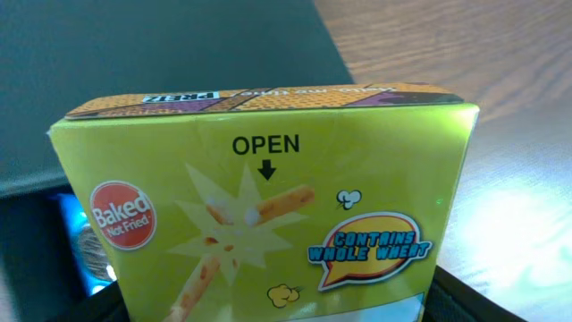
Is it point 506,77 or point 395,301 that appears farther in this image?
point 506,77

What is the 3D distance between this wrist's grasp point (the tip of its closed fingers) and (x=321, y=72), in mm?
126

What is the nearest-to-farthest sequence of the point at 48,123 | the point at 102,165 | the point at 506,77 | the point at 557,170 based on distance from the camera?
the point at 102,165
the point at 48,123
the point at 506,77
the point at 557,170

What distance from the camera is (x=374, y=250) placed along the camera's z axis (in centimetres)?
6.3

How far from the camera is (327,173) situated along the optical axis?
0.055 m

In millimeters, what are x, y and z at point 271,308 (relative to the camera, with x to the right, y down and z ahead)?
(-4, 34, 67)

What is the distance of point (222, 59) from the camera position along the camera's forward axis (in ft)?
0.565

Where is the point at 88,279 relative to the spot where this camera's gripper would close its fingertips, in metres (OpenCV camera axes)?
(-0.115, 0.035, 0.072)

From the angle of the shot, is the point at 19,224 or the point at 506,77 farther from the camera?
the point at 506,77

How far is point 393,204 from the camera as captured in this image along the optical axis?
0.193 feet

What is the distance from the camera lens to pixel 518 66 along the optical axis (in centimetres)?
32.7

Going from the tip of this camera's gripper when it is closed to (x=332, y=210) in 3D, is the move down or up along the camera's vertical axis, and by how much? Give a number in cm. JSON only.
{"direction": "up", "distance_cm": 2.4}

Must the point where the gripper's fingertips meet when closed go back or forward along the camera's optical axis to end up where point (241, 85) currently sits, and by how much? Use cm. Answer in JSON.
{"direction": "forward", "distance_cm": 7.2}

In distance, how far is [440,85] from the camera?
0.293 m

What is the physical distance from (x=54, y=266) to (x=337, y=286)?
16.6 centimetres

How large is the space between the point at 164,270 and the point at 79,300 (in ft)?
0.509

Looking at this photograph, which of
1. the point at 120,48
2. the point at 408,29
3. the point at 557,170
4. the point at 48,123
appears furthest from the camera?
the point at 557,170

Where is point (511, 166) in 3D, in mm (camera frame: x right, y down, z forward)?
(255, 6, 328)

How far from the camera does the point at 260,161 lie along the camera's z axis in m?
0.053

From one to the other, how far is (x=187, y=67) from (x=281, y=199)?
0.450 ft

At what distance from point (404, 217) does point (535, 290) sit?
42.1cm

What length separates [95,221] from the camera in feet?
0.186

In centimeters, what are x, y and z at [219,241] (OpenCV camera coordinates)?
(-1.4, 1.6, 5.9)

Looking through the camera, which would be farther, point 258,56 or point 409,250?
point 258,56

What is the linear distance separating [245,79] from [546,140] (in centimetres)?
37.8

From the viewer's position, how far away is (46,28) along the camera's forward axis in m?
0.158

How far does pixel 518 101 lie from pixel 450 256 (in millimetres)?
194
